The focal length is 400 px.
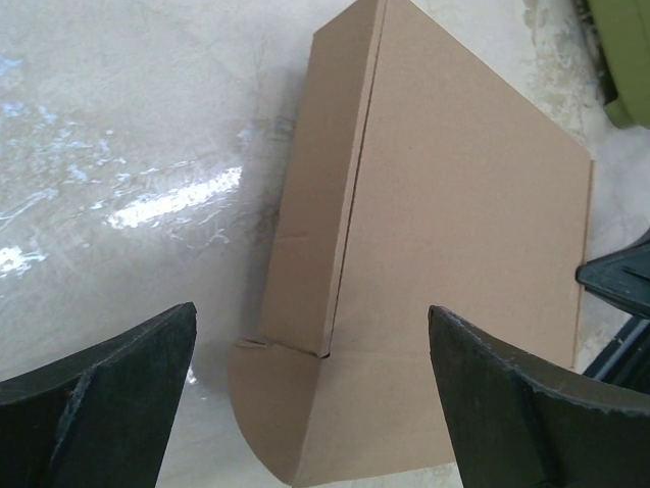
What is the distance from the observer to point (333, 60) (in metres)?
0.199

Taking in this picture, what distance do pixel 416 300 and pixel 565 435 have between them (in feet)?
0.457

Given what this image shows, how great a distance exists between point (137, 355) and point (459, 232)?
0.579 feet

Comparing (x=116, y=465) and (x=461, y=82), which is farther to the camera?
(x=461, y=82)

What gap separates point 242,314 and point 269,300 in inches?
2.32

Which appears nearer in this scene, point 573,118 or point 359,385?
point 359,385

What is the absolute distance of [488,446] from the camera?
3.58 inches

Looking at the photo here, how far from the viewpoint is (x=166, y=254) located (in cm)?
22.8

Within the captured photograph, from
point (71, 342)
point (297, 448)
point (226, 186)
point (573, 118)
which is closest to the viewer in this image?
point (297, 448)

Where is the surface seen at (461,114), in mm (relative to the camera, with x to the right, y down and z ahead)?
(77, -72, 222)

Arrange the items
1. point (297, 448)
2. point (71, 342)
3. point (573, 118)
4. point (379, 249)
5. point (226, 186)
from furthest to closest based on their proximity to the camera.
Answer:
point (573, 118) > point (226, 186) > point (71, 342) > point (379, 249) > point (297, 448)

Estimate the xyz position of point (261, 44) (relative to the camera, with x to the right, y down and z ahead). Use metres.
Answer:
(-0.041, -0.131, 0.261)

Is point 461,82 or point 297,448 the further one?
point 461,82

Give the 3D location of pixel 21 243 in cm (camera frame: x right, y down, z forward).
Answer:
(-14.9, 0.0, 19.6)

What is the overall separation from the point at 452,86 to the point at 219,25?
0.484 ft

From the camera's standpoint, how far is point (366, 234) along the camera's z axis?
0.591 ft

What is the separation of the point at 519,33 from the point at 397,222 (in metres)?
0.327

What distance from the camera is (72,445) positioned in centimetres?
7.7

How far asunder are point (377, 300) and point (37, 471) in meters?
0.138

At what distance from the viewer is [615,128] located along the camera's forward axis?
0.479m

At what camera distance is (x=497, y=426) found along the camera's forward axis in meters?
0.086

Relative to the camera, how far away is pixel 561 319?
0.303 metres

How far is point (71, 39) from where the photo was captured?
210 mm
